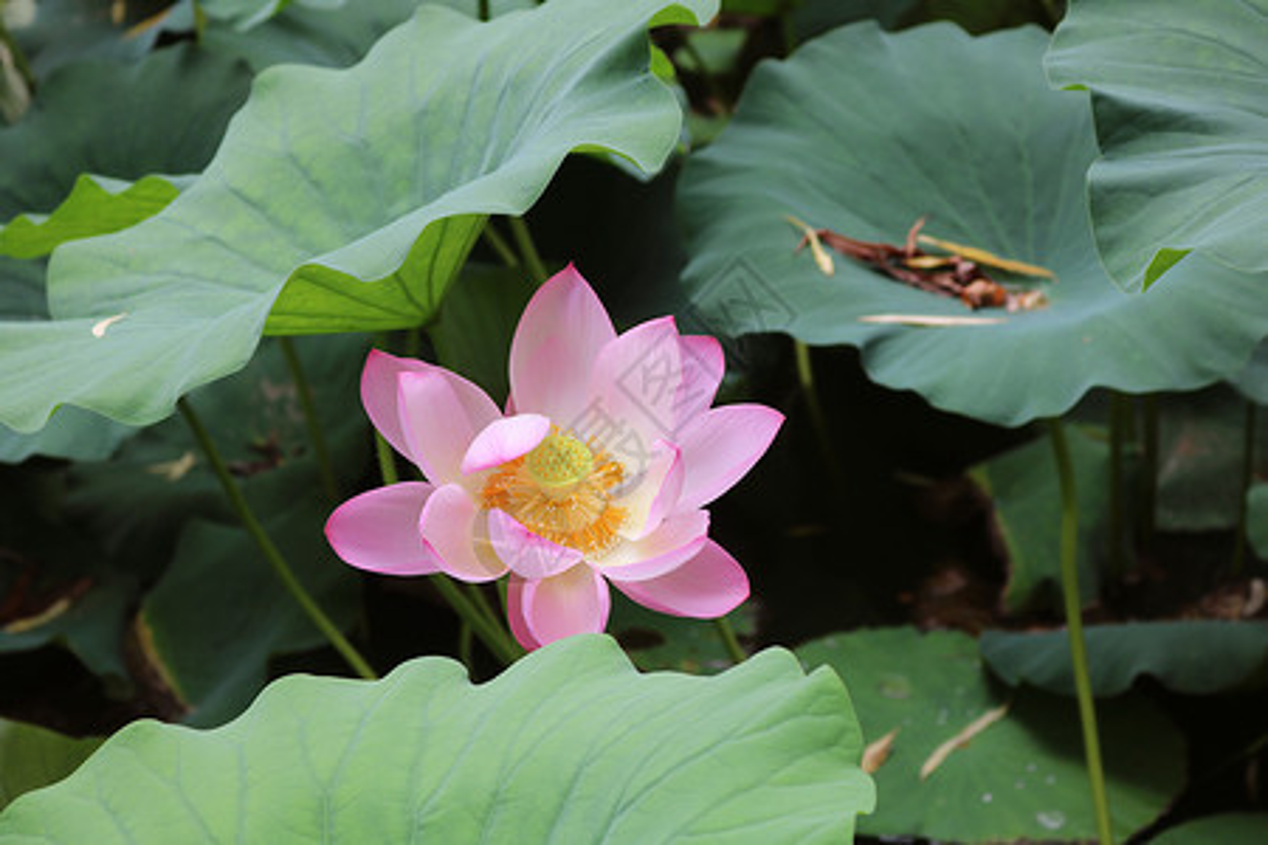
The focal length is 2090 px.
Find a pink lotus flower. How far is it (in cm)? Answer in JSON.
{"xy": [564, 471], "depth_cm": 87.9}
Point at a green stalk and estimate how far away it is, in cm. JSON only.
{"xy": [269, 547], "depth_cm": 110.3}
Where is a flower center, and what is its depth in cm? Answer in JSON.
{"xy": [562, 494], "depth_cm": 87.9}
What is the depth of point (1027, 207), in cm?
121.0
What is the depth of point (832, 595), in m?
1.314
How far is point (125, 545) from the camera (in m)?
1.355
